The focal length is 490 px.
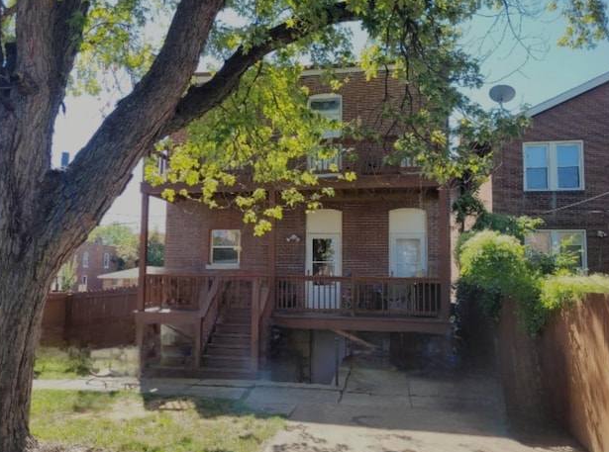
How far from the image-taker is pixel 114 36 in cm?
759

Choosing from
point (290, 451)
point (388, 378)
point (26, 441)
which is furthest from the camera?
point (388, 378)

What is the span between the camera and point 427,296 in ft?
39.6

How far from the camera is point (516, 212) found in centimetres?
1677

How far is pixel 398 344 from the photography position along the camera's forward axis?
1219 cm

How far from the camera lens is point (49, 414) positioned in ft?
24.5

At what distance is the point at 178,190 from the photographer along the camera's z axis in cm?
1234

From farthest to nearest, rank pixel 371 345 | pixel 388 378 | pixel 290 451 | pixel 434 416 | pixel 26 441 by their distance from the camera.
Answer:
1. pixel 371 345
2. pixel 388 378
3. pixel 434 416
4. pixel 290 451
5. pixel 26 441

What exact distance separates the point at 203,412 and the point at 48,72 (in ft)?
17.7

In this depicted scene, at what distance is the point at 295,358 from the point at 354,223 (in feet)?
12.8

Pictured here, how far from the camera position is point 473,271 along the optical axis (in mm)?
9203

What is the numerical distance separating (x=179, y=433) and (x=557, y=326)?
18.1 ft

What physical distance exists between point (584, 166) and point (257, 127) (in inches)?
523

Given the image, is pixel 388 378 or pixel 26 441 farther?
pixel 388 378

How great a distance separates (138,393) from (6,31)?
6.38m

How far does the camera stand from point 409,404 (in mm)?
8328

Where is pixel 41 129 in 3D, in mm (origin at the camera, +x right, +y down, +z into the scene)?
(-2398, -883, 4498)

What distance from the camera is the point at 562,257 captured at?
33.0 feet

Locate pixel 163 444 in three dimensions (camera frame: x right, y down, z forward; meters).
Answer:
(-1.74, 2.71, 6.11)

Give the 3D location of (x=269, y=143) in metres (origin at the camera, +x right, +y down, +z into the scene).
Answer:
(-0.59, -1.40, 8.42)

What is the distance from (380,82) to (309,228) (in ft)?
14.8

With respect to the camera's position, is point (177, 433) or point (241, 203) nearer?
point (177, 433)

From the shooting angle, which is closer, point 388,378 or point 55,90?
point 55,90
